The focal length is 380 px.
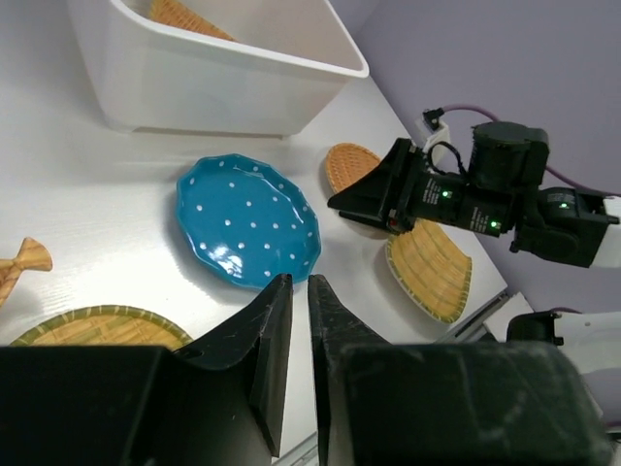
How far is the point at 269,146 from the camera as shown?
0.588m

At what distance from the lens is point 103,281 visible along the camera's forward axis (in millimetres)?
358

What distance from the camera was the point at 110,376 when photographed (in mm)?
32

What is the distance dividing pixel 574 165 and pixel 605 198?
1.219 feet

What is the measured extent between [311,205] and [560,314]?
14.59 inches

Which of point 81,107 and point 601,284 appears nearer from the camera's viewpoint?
point 81,107

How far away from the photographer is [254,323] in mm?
93

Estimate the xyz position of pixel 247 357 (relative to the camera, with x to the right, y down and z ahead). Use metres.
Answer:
(-0.012, 0.022, 0.071)

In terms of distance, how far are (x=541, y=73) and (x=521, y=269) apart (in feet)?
1.279

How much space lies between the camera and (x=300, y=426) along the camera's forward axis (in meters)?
0.395

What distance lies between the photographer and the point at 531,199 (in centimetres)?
38.1

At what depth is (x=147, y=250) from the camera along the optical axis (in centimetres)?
39.7

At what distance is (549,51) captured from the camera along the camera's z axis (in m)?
0.694

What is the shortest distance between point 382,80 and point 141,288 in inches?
31.69

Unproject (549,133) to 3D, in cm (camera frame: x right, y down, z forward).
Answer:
(45.3, -20.1, 71.9)

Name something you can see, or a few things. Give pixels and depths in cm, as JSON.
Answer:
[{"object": "white plastic bin", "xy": [224, 87], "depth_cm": 43.3}, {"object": "teal dotted plate", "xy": [247, 218], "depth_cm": 48.6}, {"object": "round bamboo plate", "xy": [98, 325], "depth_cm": 32.4}]

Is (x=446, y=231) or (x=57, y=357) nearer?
(x=57, y=357)

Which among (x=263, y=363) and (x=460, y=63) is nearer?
(x=263, y=363)
